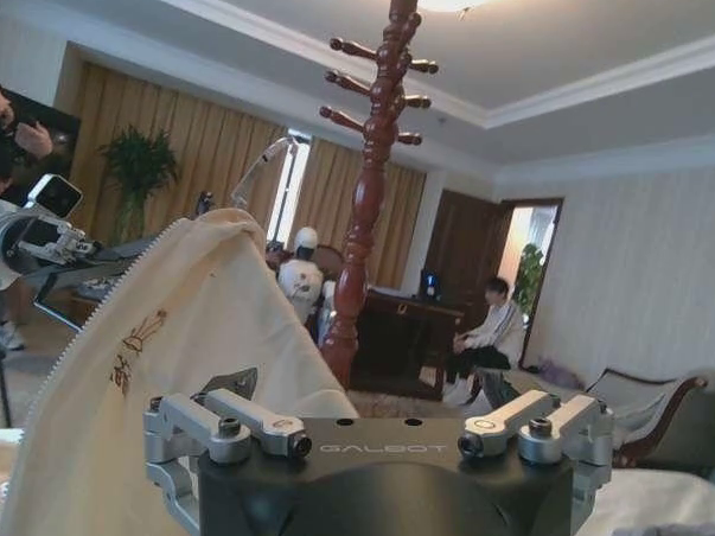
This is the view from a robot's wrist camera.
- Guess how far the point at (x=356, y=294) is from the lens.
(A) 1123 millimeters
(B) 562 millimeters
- (A)
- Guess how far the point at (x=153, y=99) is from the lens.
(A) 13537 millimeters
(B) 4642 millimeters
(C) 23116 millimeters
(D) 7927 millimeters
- (B)
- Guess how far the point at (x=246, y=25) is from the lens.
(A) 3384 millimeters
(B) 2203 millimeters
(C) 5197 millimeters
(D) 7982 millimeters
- (A)
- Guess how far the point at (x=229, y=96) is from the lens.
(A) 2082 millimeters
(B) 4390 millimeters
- (B)
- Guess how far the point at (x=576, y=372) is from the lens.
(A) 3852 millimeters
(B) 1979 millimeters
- (A)
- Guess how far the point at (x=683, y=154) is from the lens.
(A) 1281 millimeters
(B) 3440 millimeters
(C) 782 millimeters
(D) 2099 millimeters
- (B)
